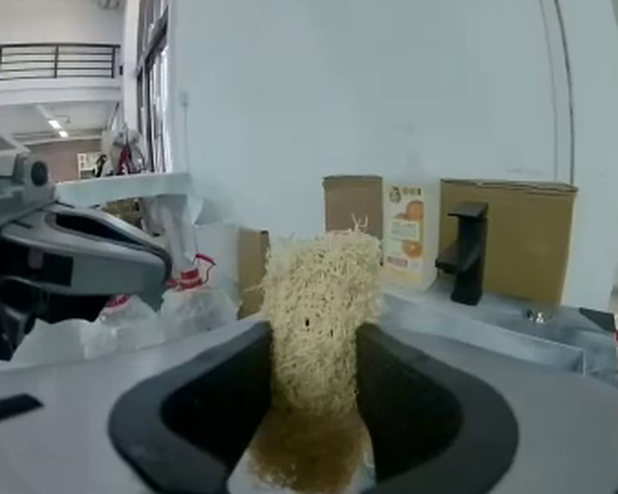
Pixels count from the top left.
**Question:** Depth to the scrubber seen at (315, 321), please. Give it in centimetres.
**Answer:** 9.9 cm

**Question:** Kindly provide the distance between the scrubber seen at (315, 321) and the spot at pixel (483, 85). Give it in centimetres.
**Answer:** 57.2 cm

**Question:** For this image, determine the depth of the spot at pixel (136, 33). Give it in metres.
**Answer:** 3.766 m

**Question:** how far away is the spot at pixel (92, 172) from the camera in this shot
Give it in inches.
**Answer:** 193.2 in

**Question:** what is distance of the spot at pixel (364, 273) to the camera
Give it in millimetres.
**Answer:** 105 mm

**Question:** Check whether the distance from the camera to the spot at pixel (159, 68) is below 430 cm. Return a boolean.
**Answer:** true

